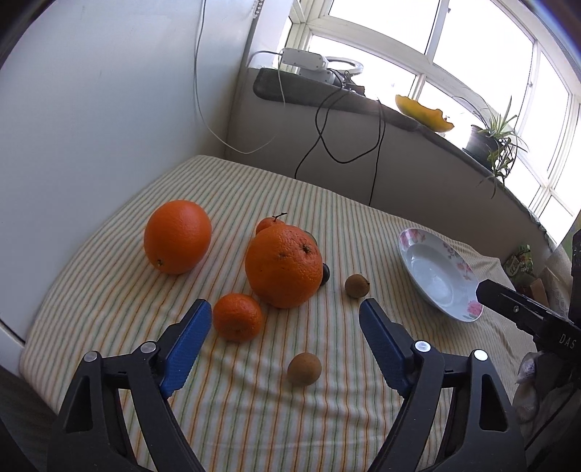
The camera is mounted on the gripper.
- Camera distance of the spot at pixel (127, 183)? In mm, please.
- 240 millimetres.
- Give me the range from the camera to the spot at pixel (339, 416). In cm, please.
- 12.9 centimetres.
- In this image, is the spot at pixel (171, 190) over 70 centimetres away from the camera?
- No.
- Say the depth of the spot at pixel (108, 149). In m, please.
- 0.181 metres.
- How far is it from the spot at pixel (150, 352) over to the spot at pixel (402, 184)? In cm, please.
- 64.0 centimetres.
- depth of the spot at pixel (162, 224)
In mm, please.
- 166 millimetres.
